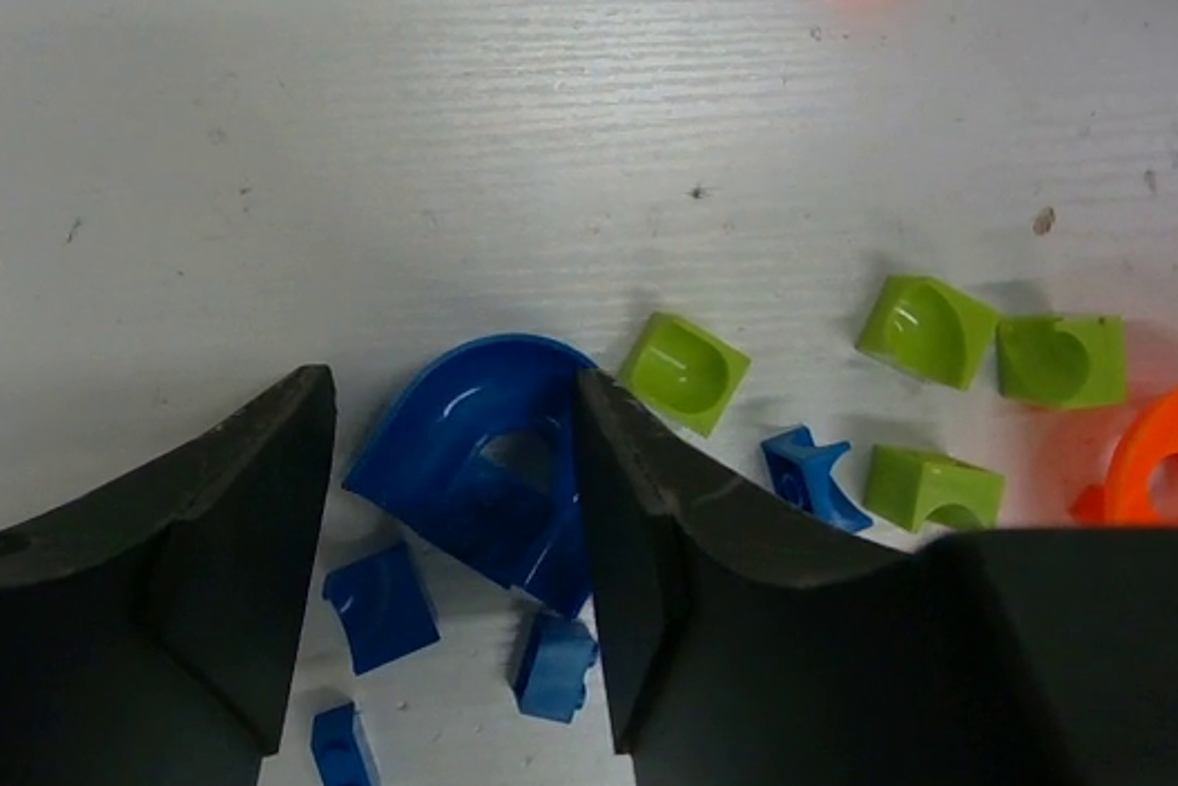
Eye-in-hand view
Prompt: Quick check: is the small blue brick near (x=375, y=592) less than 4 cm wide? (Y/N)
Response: Y

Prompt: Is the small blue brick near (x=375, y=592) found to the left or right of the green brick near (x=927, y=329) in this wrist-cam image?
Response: Left

